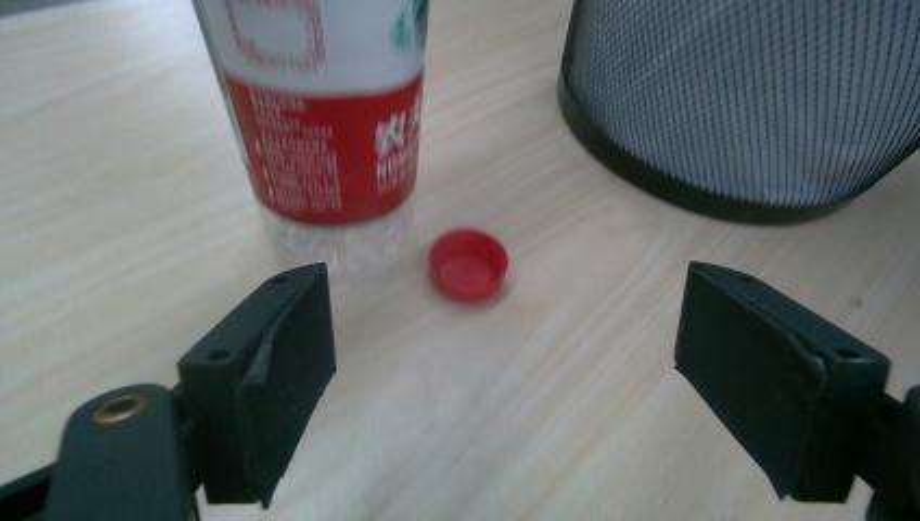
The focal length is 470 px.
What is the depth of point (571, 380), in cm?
17.8
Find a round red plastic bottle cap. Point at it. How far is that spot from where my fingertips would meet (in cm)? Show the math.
Where the fingertips would meet: pixel (500, 291), depth: about 11.4 cm
Round red plastic bottle cap: pixel (467, 257), depth: about 20.7 cm
Ahead = object depth - fingertip depth = 20.7 - 11.4 = 9.3 cm
Right of the fingertips: about -0.6 cm
Down from the fingertips: about -0.9 cm
Distance = sqrt(ahead^2 + right^2 + down^2) = sqrt(9.3^2 + (-0.6)^2 + (-0.9)^2) = 9.4 cm
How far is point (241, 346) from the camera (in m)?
0.07
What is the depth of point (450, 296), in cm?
19.4
